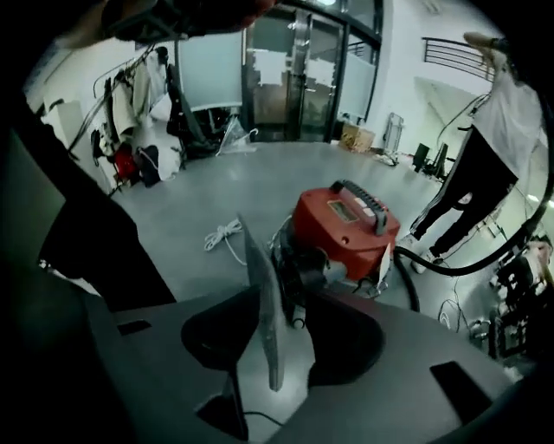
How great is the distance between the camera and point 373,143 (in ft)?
8.087

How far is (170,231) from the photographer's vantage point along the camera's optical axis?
0.744 m

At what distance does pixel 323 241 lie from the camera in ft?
0.683

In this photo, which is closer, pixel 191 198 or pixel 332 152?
pixel 191 198

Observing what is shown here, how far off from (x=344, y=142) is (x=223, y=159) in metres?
2.397

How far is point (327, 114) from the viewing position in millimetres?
2085

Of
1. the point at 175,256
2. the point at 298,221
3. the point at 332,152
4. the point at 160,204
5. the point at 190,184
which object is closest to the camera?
the point at 298,221

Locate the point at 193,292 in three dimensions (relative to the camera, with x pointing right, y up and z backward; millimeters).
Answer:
(-405, -340, -516)

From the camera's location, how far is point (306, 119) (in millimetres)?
2072

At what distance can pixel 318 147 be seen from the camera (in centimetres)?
216.1

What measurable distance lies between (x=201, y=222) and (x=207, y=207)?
0.504 feet

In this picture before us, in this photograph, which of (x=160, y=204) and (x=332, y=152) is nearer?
(x=160, y=204)

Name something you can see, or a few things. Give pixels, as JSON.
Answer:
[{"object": "top panel", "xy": [344, 209]}]

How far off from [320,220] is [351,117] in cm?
339.0

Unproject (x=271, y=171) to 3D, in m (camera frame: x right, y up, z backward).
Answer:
(-0.077, 0.541, -1.362)

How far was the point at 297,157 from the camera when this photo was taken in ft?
5.605

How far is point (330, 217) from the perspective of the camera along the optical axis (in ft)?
0.732

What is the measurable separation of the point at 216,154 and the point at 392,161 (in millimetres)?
3351
